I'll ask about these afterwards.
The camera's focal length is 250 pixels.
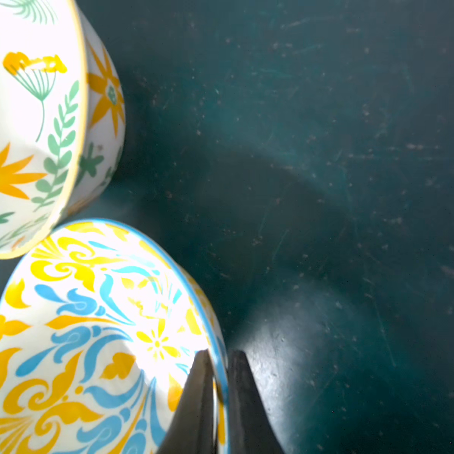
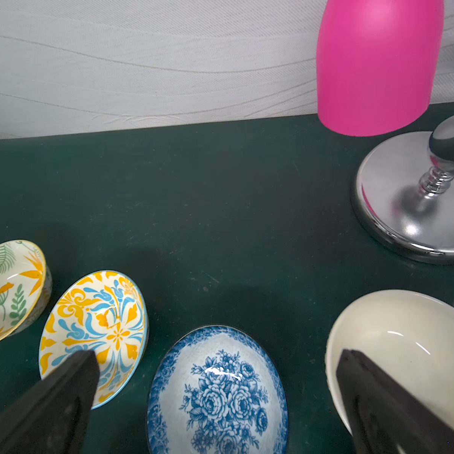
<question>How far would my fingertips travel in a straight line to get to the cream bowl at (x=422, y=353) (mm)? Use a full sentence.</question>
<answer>The Euclidean distance from the gripper fingertips to the cream bowl at (x=422, y=353) is 218 mm.</answer>
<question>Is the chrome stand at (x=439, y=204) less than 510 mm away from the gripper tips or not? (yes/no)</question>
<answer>Yes</answer>
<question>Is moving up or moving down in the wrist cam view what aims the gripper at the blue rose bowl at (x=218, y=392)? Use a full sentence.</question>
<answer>To face the blue rose bowl at (x=218, y=392) head-on, the arm should shift in its camera frame down.</answer>
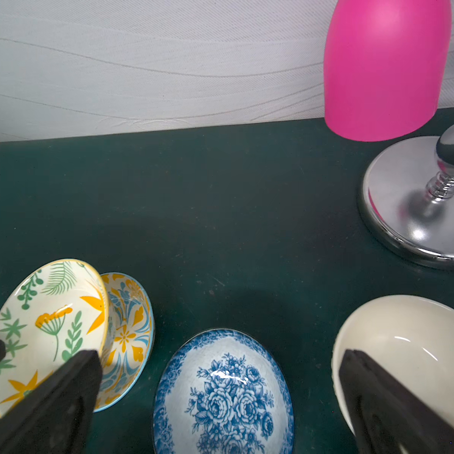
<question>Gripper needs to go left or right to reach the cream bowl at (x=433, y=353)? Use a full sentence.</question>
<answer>Relative to the end effector, the cream bowl at (x=433, y=353) falls on the right.</answer>
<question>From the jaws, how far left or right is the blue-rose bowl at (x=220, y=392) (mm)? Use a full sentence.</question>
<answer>The left-right offset of the blue-rose bowl at (x=220, y=392) with respect to the end effector is 8 mm right.</answer>
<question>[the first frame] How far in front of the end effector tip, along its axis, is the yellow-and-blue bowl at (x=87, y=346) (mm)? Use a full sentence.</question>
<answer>The along-axis distance from the fingertips to the yellow-and-blue bowl at (x=87, y=346) works out to 29 mm.</answer>
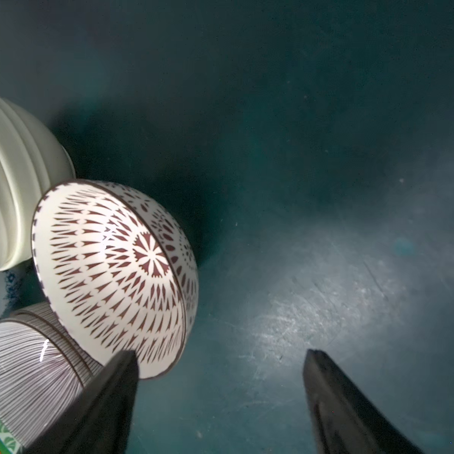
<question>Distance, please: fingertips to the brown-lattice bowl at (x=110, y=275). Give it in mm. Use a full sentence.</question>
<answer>The distance separating the brown-lattice bowl at (x=110, y=275) from the fingertips is 117 mm.</answer>
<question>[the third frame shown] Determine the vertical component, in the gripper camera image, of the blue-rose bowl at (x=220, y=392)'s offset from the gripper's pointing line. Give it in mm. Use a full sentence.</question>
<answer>Looking through the wrist camera, the vertical separation between the gripper's forward line and the blue-rose bowl at (x=220, y=392) is 144 mm down.</answer>
